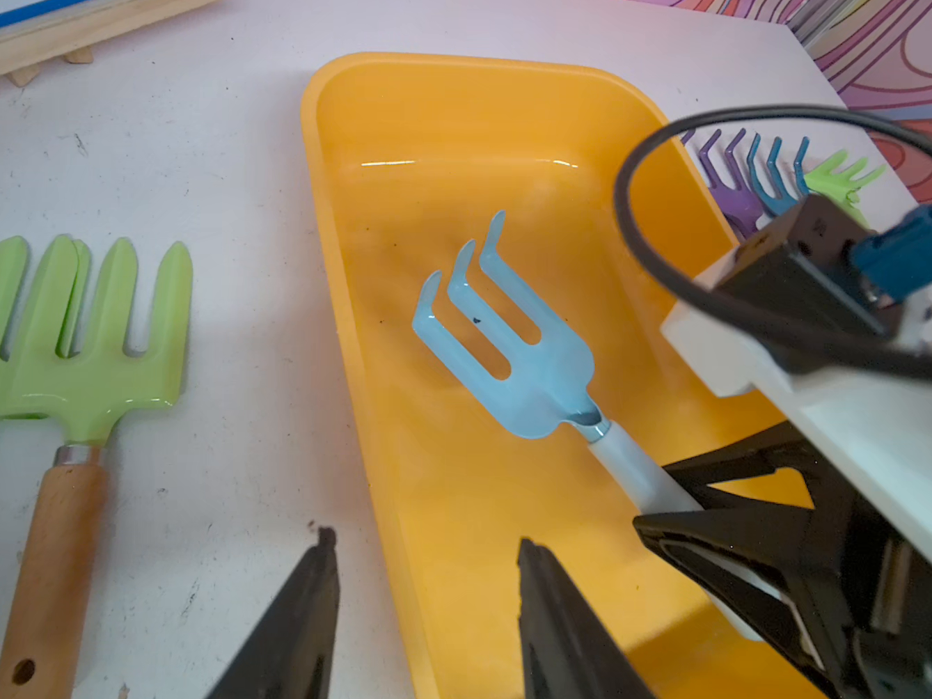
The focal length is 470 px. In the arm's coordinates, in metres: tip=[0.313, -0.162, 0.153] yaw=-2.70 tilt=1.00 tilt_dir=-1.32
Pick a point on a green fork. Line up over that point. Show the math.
Green fork: pixel (81, 389)
Spot straight below the gripper: (336, 581)
Error right in the image ≈ -0.120 m
Error up in the image ≈ 0.070 m
Image right, in the arm's axes = (cos(yaw), sin(yaw)) = (cos(-2.70), sin(-2.70)) = (-0.904, -0.427)
Image up, in the arm's axes = (-sin(yaw), cos(yaw)) = (0.427, -0.904)
Move = error right × image right + error up × image up = -0.120 × (-0.904, -0.427) + 0.070 × (0.427, -0.904) = (0.138, -0.012) m
New position = tip + move = (0.313, -0.162) + (0.138, -0.012) = (0.451, -0.174) m
Distance to move = √(0.138² + (-0.012)²) = 0.139 m
Lined up before moving (within 0.02 m)? 0.139 ≥ 0.02, so no
